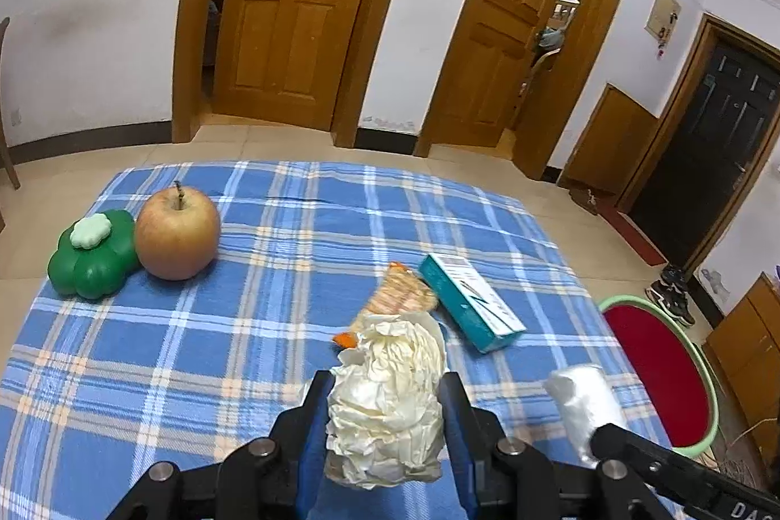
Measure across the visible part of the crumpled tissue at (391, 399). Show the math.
Real span ≈ 3.4 cm
Opposite edges: (328, 397), (439, 402)
Apparent span = √((439 - 328)² + (402 - 397)²) = 111 px
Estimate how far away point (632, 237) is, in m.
2.11
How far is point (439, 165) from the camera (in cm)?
190.0
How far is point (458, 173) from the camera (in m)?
1.89
